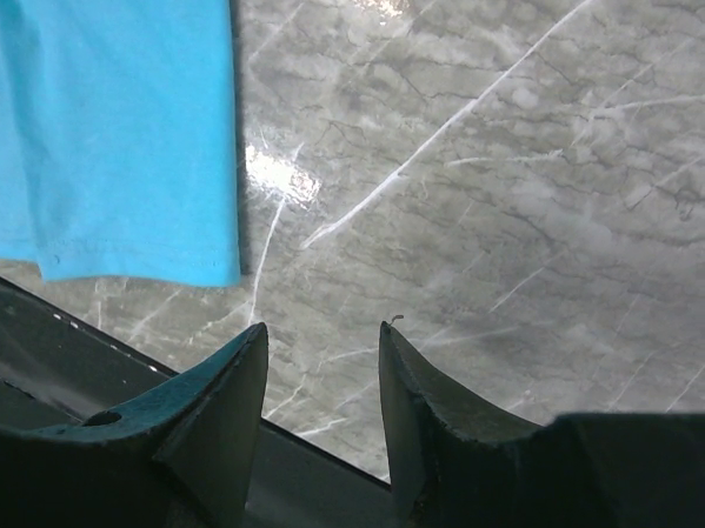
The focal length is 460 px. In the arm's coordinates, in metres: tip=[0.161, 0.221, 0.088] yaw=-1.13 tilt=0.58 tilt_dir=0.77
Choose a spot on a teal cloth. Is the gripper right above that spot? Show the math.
Teal cloth: pixel (94, 161)
Where the gripper would land: (362, 266)
Error right in the picture ≈ -0.136 m
Error up in the picture ≈ 0.047 m
Picture right, in the arm's axes = (cos(yaw), sin(yaw)) = (cos(-1.13), sin(-1.13)) = (0.427, -0.904)
Picture up, in the arm's axes = (-sin(yaw), cos(yaw)) = (0.904, 0.427)
Move = error right × picture right + error up × picture up = -0.136 × (0.427, -0.904) + 0.047 × (0.904, 0.427) = (-0.016, 0.143) m
Target = tip + move = (0.161, 0.221) + (-0.016, 0.143) = (0.145, 0.364) m
Distance to move = √((-0.016)² + 0.143²) = 0.144 m
Lined up (within 0.02 m)? 0.144 ≥ 0.02, so no
